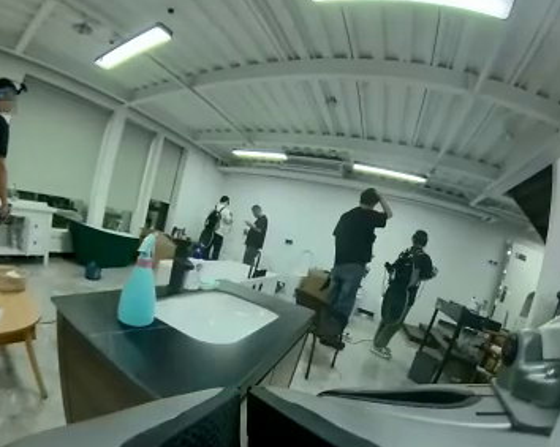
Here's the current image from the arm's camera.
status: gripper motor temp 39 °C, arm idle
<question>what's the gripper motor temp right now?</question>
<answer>The gripper motor is at 39 °C.</answer>
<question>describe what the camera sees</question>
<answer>A wide-angle view of a white-walled room with several people standing around, a dark-topped counter with a white sink in front, and assorted furniture and equipment around the sides.</answer>
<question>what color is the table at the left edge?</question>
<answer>The table at the left edge is a light wood brown.</answer>
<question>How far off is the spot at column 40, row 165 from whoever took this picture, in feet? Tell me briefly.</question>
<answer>The spot at column 40, row 165 is at a depth of 8.0 ft.</answer>
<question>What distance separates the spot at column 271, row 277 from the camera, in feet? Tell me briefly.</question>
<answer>The estimated depth of the spot at column 271, row 277 from the camera is 9.2 ft.</answer>
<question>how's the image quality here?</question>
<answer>The image is a bit soft and grainy, with obvious wide-angle distortion.</answer>
